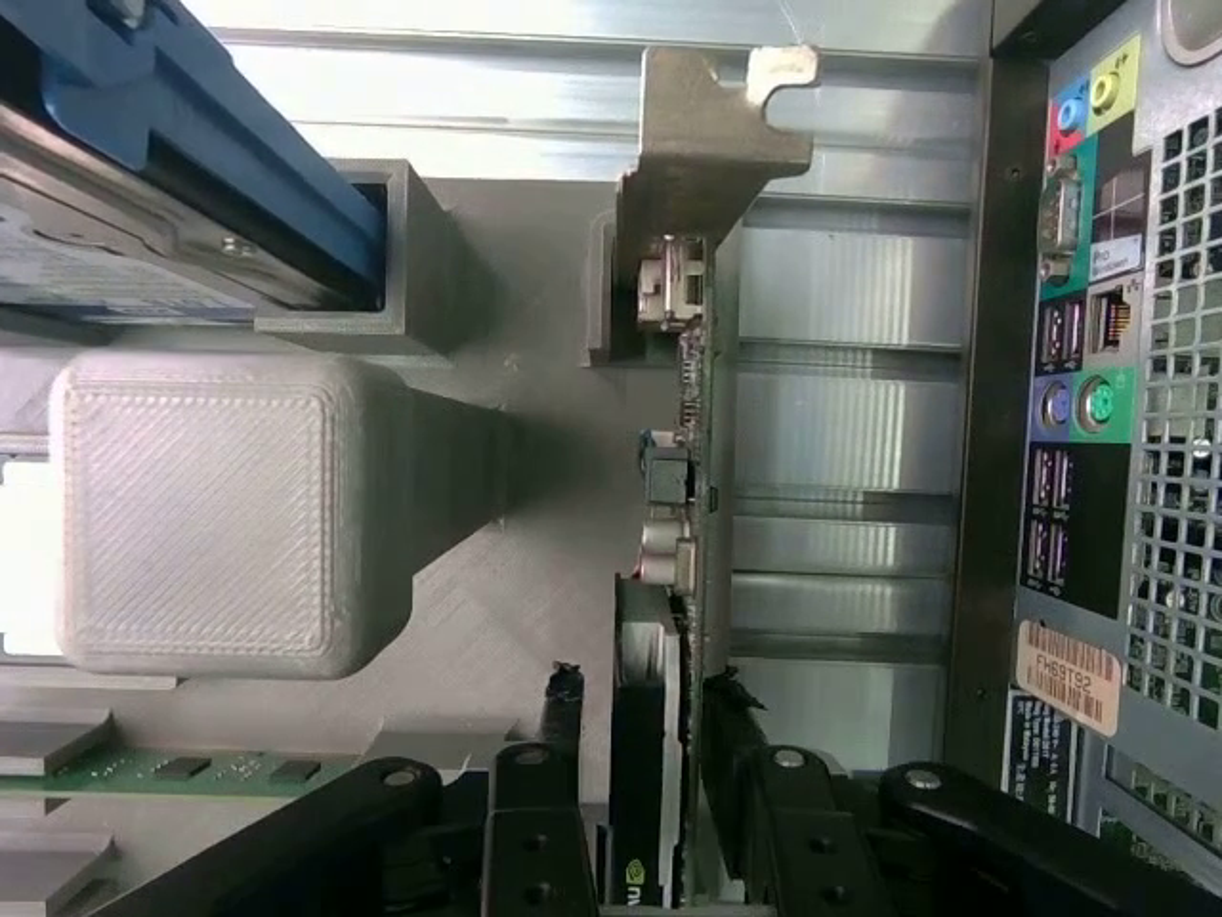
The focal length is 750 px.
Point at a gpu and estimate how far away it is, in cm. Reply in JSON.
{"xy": [659, 574], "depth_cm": 13.8}
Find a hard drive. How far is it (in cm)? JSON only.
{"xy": [172, 191], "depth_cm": 9.3}
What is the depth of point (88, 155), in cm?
7.9
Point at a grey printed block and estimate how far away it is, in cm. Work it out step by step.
Position in the image: (210, 507)
Endpoints: (281, 356), (281, 679)
Apparent size = 679 - 356 = 323 px
Physical size ≈ 2.8 cm
Distance = focal length · physical size / apparent size = 750 · 2.8 / 323 = 6.5 cm
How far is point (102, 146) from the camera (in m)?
0.08
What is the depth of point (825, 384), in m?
0.21
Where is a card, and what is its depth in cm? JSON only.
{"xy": [646, 723], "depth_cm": 12.9}
